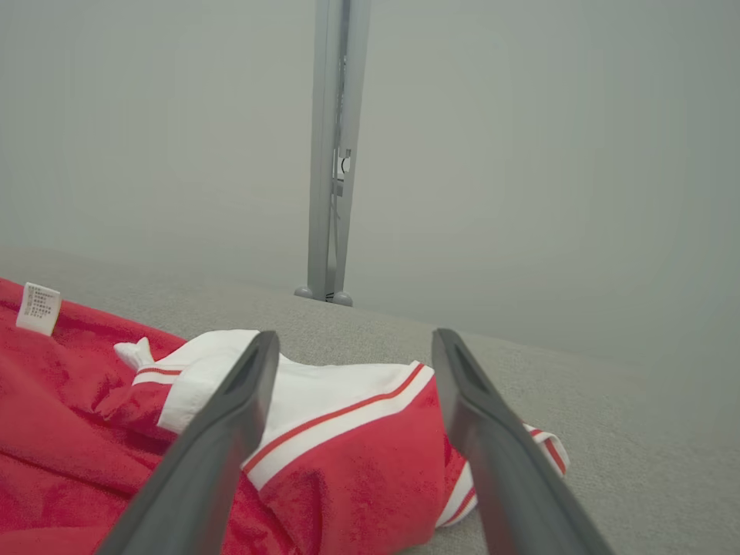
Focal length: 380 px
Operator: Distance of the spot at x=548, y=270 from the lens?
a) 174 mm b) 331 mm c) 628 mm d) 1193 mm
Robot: c
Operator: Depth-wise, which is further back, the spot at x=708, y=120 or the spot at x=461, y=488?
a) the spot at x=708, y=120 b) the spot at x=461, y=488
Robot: a
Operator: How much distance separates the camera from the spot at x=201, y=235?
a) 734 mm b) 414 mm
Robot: a
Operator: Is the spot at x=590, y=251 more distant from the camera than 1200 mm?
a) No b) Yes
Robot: a
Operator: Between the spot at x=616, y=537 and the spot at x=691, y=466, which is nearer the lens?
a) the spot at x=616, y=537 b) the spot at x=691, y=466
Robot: a
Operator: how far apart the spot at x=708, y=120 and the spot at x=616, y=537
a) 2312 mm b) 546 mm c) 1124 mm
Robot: b
